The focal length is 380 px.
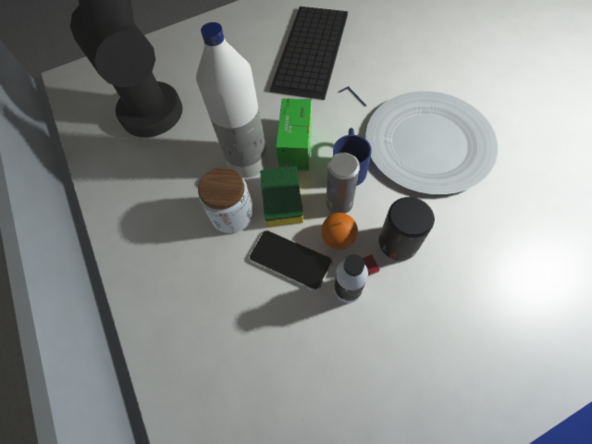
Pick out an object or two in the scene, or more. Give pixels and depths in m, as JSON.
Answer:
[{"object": "jar", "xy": [226, 200], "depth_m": 0.644}, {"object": "can", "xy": [341, 182], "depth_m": 0.634}, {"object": "phone", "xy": [290, 260], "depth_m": 0.696}, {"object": "box", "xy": [294, 133], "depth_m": 0.739}]

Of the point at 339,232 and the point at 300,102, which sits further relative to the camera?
the point at 300,102

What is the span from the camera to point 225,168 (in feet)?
2.209

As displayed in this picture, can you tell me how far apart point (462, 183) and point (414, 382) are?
1.257 feet

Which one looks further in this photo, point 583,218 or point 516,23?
point 516,23

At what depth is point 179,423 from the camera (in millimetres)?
593

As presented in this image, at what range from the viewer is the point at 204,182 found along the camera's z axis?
2.173ft

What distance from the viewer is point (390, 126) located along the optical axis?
82.3 cm

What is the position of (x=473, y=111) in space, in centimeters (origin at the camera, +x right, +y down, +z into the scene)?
(38.1, -23.8, 82.0)

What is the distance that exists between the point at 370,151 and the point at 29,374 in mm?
615

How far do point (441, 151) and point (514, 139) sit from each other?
0.524 ft

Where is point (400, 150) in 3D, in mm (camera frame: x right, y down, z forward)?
(220, -150, 797)

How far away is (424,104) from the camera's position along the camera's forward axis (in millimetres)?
841

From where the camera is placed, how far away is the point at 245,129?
26.16 inches

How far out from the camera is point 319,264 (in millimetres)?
690

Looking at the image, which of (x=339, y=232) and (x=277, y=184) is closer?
(x=339, y=232)

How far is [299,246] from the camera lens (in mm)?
707

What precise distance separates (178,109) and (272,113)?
0.690 feet
